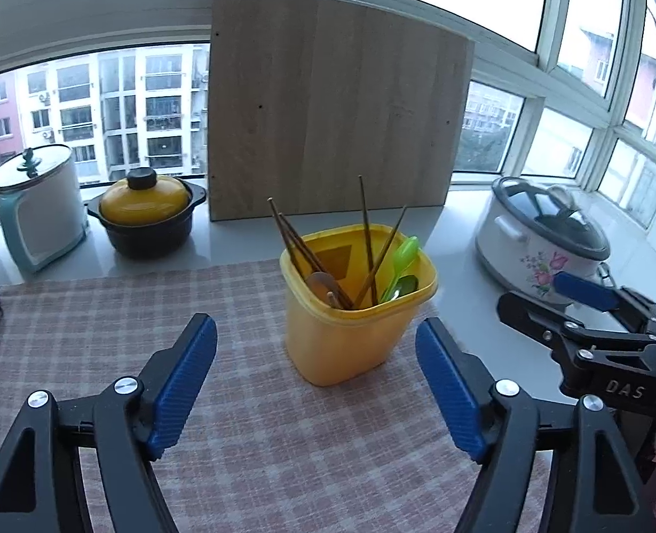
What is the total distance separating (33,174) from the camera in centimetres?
32.9

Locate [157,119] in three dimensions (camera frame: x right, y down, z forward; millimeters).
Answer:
(-338, -285, 542)

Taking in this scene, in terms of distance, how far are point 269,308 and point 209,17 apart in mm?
468

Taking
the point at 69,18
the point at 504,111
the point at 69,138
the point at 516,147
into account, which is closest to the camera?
the point at 69,18

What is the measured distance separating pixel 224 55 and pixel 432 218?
0.54 meters

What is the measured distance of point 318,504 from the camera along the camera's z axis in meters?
0.25

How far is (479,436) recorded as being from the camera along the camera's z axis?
0.07m

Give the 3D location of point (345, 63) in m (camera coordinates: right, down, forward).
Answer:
(0.035, -0.355, 0.502)

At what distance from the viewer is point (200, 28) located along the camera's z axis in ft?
1.34

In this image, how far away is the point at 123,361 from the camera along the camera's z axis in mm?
324

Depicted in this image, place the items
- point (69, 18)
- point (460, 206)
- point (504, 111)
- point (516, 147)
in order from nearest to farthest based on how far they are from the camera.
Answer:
point (69, 18), point (460, 206), point (504, 111), point (516, 147)

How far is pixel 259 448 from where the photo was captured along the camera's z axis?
0.29 meters

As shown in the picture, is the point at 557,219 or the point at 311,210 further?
the point at 311,210

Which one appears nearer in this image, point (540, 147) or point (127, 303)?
point (127, 303)

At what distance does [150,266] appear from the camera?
0.45 m

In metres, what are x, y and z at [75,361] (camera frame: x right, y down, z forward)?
(-0.302, 0.125, 0.301)

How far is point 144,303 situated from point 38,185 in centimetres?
24.6

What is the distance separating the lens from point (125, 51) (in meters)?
0.42

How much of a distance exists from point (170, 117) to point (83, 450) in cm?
59.0

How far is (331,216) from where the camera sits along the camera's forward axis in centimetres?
65.3

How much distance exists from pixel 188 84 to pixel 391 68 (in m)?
0.40

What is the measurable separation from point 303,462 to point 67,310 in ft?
1.19

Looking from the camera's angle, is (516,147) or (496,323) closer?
(496,323)
